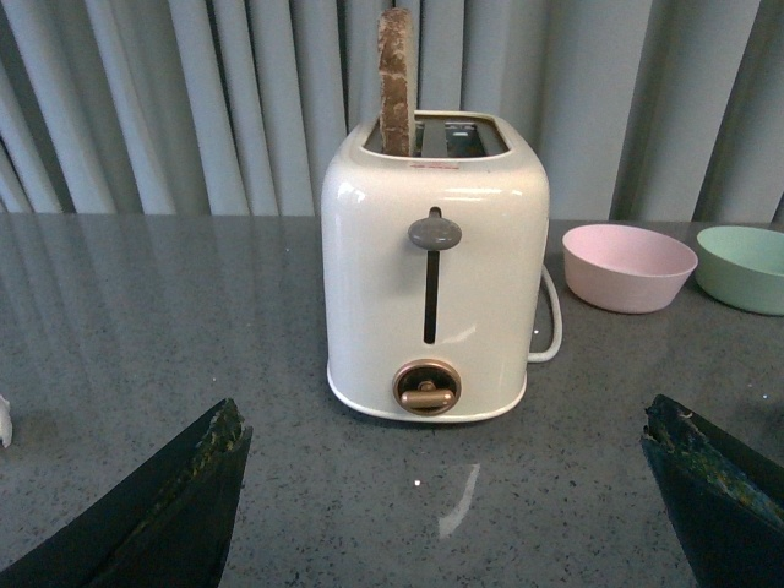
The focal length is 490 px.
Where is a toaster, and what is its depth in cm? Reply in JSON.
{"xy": [434, 235], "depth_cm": 21.3}
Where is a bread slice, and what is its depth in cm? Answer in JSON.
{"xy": [396, 27], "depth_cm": 28.1}
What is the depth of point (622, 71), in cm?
54.5
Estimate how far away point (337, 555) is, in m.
0.235
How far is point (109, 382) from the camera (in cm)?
35.1
